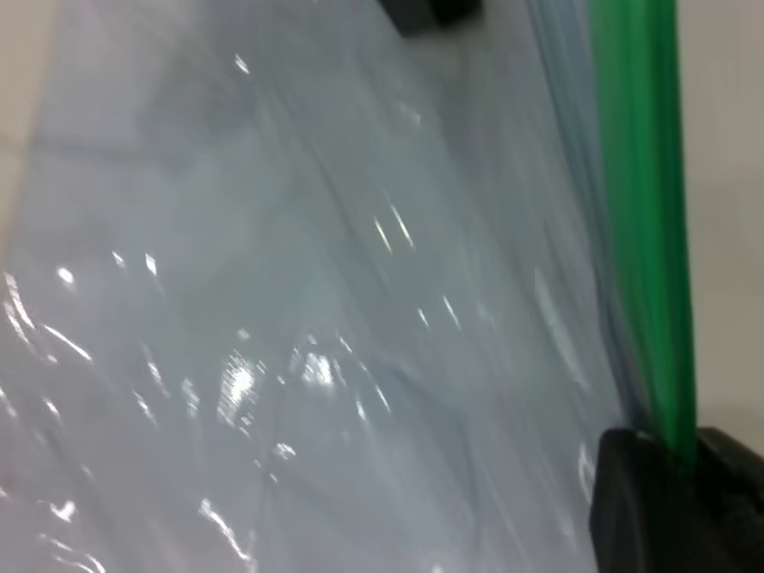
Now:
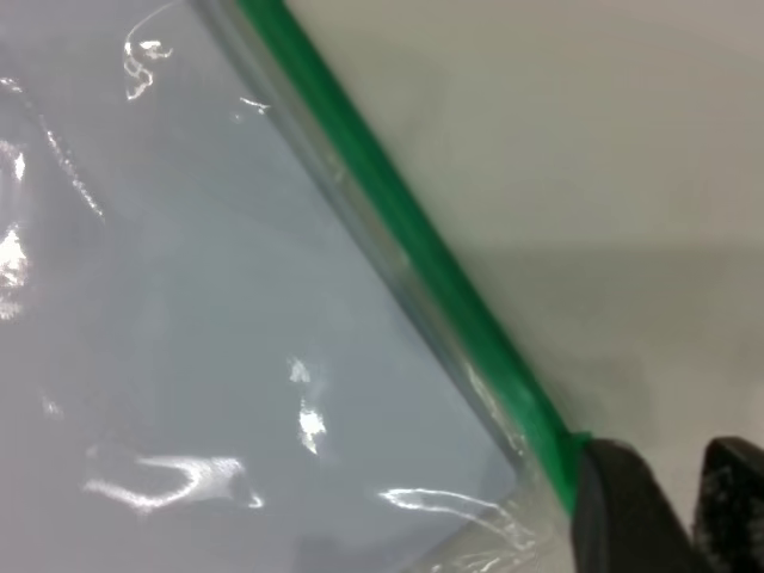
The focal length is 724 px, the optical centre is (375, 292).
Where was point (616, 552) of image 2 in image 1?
on the gripper
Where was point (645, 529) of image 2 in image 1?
on the gripper
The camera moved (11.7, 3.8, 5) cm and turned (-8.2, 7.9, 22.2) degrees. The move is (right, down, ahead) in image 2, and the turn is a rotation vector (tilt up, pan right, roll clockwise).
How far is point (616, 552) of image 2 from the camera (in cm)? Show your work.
In image 1: it moves with the camera, so can't triangulate
Depth ≈ 9.0 cm
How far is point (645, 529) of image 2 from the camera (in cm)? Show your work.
In image 1: it moves with the camera, so can't triangulate
Depth ≈ 9.5 cm
